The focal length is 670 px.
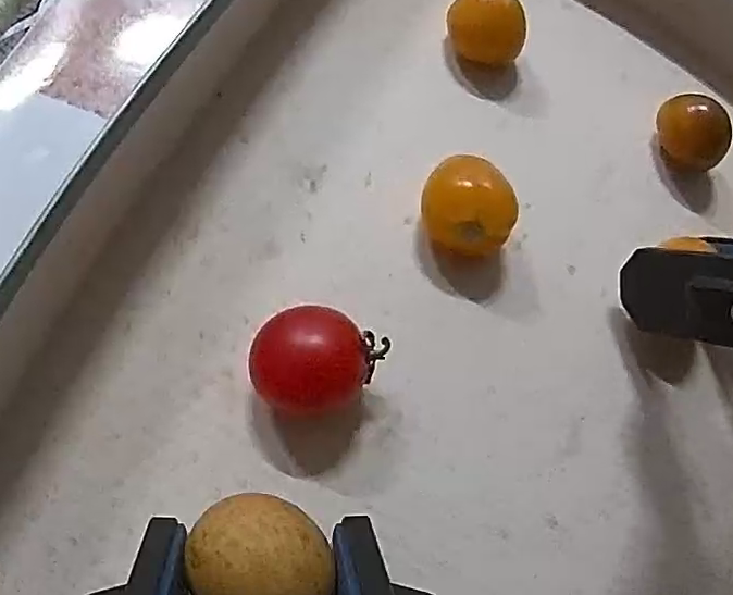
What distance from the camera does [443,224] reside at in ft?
0.464

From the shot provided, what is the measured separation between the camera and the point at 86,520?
0.118 metres

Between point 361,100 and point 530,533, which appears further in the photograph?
point 361,100

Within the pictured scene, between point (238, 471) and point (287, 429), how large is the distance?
1.3cm

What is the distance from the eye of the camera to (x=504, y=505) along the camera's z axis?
0.449 ft

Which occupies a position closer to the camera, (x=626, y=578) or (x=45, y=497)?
(x=45, y=497)

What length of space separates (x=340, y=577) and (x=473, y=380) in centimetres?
5.6

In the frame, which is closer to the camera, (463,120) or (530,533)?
(530,533)

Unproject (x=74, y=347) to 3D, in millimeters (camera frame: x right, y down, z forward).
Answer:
(-60, 10, 129)

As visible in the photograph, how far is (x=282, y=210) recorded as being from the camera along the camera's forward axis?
0.149m

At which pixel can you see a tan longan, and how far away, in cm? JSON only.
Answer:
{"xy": [258, 566], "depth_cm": 10.2}

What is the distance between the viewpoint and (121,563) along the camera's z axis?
0.117 meters

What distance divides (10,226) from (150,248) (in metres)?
0.036

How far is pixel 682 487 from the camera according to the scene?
149 millimetres

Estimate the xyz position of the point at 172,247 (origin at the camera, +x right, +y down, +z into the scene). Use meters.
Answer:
(-0.042, -0.011, 0.141)

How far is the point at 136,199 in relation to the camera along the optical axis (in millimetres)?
140

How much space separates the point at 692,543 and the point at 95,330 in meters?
0.149

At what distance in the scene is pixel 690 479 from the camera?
150mm
